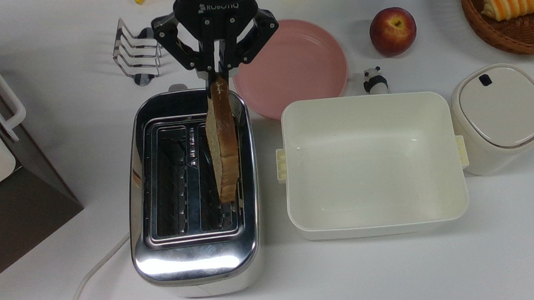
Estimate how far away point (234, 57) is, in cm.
56.8
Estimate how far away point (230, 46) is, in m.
0.553
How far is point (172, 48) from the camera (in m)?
0.537
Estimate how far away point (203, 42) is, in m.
0.539
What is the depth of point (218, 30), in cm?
54.3
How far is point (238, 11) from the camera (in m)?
0.537
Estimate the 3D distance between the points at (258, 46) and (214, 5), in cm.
8.6
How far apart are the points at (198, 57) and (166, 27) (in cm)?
5.0
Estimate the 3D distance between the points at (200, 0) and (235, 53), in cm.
9.4
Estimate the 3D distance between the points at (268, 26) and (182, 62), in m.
0.096
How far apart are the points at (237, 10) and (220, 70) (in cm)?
8.4
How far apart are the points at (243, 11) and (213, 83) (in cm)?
9.1
